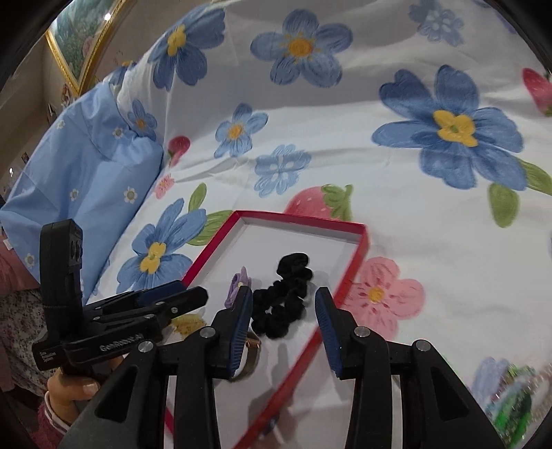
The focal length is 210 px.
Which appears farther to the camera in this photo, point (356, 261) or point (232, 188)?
point (232, 188)

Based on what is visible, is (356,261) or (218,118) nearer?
(356,261)

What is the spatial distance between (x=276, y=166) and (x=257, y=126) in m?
0.117

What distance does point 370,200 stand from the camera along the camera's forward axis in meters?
0.230

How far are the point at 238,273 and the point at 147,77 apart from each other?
0.590 meters

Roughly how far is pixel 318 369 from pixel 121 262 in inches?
20.73

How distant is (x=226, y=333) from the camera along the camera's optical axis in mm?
78

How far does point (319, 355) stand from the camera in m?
0.163

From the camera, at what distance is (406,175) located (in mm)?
225

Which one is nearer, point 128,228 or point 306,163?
point 306,163

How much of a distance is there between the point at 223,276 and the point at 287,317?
13.0 centimetres

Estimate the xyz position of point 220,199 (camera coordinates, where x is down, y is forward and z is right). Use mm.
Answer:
(-72, 387, -113)

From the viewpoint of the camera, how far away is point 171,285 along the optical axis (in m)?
0.209

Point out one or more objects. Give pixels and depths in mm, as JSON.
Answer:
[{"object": "red box", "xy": [359, 249], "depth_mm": 184}]

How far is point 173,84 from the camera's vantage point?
1.232ft

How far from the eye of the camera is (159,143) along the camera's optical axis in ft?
1.886

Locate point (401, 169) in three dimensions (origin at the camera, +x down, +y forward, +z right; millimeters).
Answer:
(-88, 233, 156)

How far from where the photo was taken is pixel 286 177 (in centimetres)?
34.1
